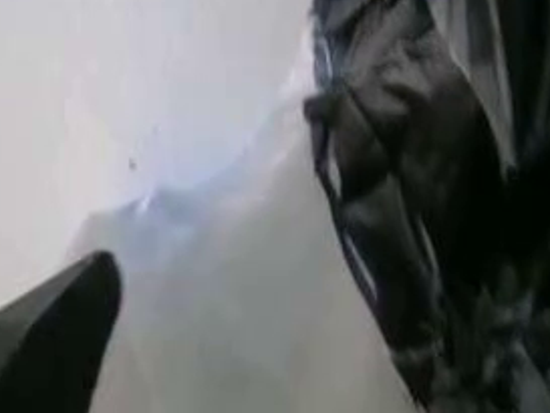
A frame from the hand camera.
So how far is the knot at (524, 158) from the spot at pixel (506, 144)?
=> ~0.4cm
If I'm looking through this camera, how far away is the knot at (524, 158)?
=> ~11.1cm
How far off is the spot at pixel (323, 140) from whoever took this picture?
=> ~14.3cm
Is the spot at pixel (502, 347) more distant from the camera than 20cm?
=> no
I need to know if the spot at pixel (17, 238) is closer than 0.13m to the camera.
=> no
